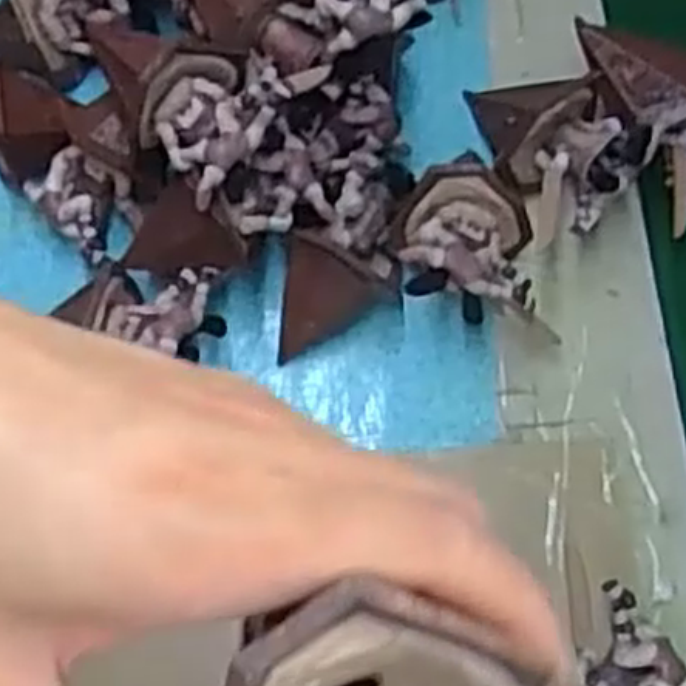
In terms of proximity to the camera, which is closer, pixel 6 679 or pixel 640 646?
pixel 6 679

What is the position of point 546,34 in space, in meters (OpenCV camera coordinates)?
(0.108, -0.164, 0.621)

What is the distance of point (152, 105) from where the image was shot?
511 millimetres

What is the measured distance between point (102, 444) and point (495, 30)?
1.614ft

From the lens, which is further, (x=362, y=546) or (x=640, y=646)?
(x=640, y=646)

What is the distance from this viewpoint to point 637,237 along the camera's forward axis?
1.910 ft

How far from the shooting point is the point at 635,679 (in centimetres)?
49.9

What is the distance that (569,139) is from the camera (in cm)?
57.4

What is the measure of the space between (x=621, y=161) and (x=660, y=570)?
195mm

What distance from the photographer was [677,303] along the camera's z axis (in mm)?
577

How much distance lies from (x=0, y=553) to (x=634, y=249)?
44.9 cm

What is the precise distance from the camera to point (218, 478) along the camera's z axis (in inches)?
7.81

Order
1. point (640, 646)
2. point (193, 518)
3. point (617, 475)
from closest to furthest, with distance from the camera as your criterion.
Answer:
1. point (193, 518)
2. point (640, 646)
3. point (617, 475)

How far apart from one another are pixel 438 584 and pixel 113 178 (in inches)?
16.28

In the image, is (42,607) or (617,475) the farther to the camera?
(617,475)

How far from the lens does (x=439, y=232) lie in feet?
1.78

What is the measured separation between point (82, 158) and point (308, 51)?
12.7 cm

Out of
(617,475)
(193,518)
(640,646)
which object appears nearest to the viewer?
(193,518)

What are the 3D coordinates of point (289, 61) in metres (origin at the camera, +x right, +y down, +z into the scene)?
(-0.024, -0.129, 0.530)

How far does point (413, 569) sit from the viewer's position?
198 millimetres

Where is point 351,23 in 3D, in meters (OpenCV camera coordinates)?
(0.004, -0.138, 0.502)

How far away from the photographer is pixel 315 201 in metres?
0.54

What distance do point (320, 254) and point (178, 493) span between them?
1.183 ft
